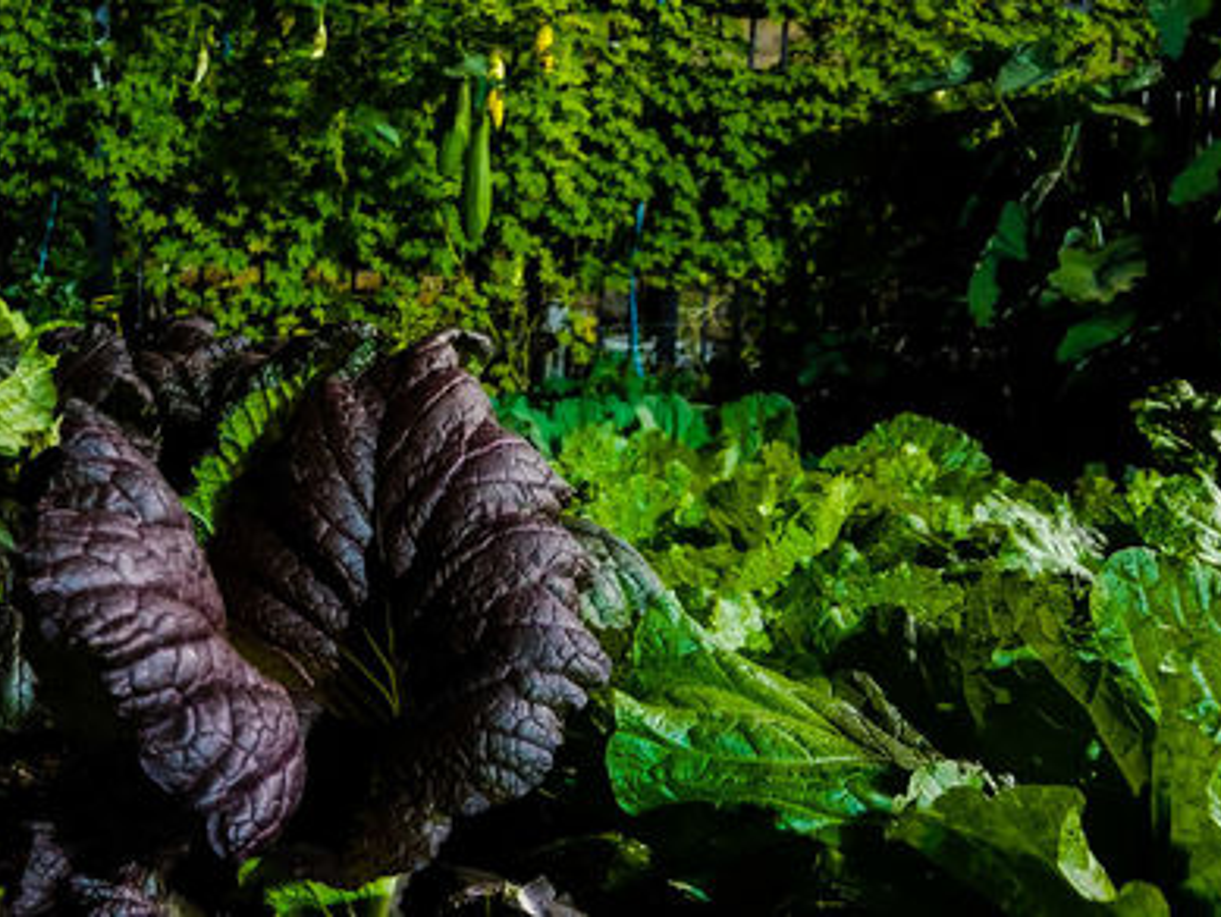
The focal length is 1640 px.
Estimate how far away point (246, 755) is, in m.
0.923
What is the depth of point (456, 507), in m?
1.045
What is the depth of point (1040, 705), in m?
1.032
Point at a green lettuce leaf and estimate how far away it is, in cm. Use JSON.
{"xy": [742, 736], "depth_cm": 97.5}
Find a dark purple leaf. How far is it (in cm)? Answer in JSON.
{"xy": [412, 591], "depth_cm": 104.4}
